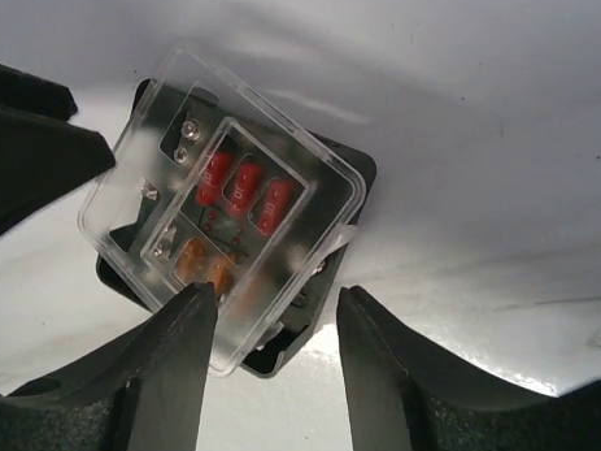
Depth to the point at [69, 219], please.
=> 253 mm.
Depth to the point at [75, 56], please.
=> 238 mm.
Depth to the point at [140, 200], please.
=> 193 mm.
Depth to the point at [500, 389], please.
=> 75 mm.
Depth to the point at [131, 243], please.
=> 196 mm.
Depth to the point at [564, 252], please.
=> 171 mm.
